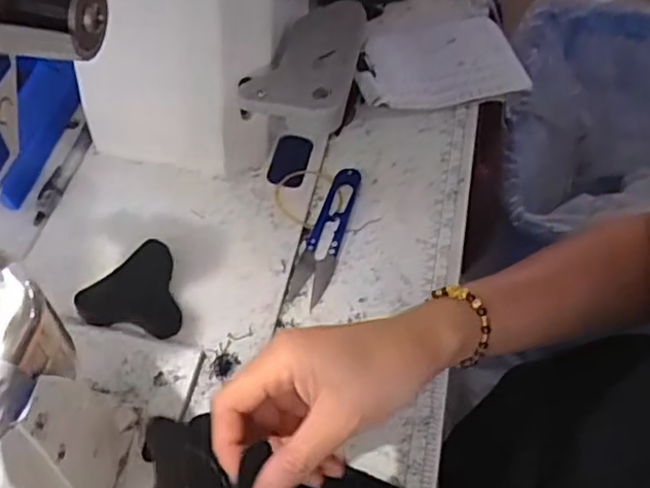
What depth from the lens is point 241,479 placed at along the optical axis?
310 mm

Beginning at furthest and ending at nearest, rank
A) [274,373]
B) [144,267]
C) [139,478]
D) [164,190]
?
[164,190] → [144,267] → [139,478] → [274,373]

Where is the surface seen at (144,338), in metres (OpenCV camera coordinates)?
(-0.115, 0.060, 0.420)

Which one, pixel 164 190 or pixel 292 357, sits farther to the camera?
pixel 164 190

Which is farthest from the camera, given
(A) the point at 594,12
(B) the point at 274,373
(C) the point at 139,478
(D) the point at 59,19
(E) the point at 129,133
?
(A) the point at 594,12

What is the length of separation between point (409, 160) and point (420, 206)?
0.154ft

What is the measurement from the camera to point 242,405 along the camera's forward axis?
317 millimetres

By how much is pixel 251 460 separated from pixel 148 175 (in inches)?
10.23

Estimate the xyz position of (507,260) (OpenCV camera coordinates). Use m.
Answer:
(0.183, 0.017, 0.657)

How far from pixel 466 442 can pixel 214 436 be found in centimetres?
23.1

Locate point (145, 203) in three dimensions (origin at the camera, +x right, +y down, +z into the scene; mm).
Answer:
(-132, -30, 485)

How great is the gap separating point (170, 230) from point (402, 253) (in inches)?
6.54

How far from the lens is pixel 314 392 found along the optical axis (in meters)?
0.31

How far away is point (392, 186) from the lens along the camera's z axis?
19.80 inches

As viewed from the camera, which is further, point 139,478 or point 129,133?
point 129,133

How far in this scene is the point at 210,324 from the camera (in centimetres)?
43.3

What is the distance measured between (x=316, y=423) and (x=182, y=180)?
0.833ft

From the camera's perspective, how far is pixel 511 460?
0.41m

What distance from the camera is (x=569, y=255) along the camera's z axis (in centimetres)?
41.5

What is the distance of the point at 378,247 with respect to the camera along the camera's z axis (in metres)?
0.47

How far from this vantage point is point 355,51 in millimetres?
450

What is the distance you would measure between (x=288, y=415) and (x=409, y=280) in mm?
148

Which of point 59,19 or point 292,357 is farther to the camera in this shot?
point 292,357
